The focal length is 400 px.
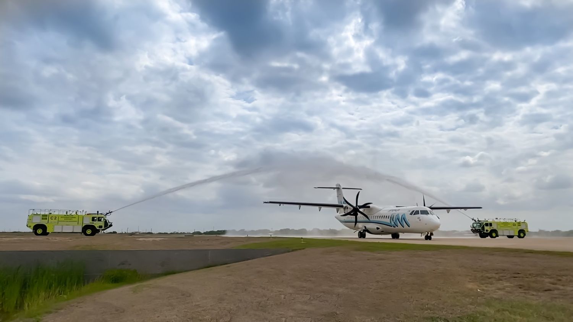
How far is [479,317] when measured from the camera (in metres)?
9.56

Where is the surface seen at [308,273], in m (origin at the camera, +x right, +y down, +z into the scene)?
(0.78, 4.06, 14.59)

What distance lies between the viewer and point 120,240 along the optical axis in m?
35.6

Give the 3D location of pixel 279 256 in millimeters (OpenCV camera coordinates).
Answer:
(-338, 4361, 18359)

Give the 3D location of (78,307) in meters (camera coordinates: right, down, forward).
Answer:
(-6.83, 4.82, 13.31)

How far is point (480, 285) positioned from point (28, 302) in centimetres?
1569

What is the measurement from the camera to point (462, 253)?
52.2 feet

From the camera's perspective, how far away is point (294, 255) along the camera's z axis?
1842cm

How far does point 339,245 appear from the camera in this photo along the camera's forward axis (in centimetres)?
2077

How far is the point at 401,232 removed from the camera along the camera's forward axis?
40.5 meters

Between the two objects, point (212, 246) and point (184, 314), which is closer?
point (184, 314)

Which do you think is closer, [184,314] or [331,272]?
[184,314]

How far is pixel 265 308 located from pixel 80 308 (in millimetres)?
6286

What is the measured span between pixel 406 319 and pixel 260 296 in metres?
4.59

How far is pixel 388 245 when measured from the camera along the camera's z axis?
795 inches

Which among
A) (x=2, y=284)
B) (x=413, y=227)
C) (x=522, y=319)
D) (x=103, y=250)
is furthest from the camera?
(x=413, y=227)

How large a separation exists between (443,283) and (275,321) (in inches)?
201

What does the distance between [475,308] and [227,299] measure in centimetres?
700

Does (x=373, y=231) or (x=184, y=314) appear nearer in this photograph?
(x=184, y=314)

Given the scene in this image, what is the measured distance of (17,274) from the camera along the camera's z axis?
55.6 feet

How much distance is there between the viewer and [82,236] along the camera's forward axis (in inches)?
1697

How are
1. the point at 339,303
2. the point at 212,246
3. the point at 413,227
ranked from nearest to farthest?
1. the point at 339,303
2. the point at 212,246
3. the point at 413,227

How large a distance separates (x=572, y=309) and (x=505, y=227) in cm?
4112
